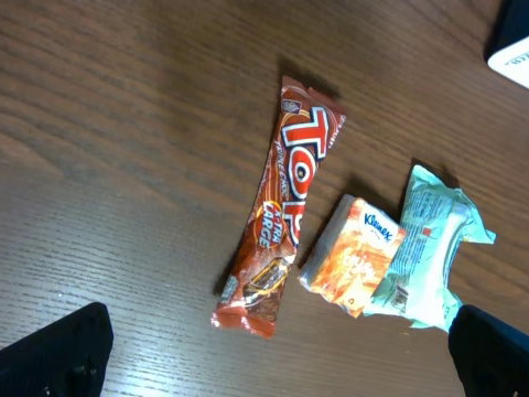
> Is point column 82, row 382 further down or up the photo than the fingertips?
down
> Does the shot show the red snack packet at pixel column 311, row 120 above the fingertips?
yes
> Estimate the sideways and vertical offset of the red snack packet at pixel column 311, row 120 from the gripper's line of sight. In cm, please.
2.1 to the right / 1.7 up
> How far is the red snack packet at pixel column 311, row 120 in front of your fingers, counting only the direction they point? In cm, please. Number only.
15.5
